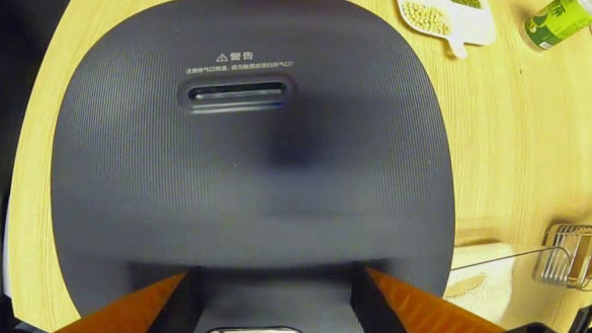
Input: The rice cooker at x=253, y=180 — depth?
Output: 14 centimeters
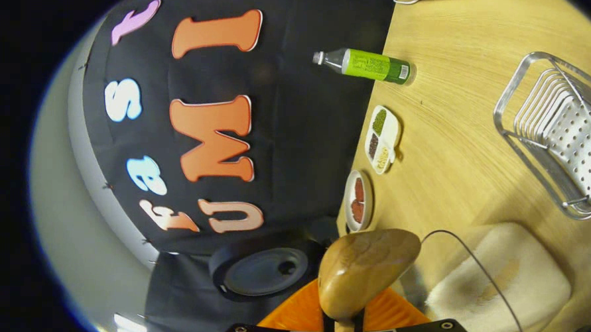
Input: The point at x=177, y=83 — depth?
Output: 60 centimeters
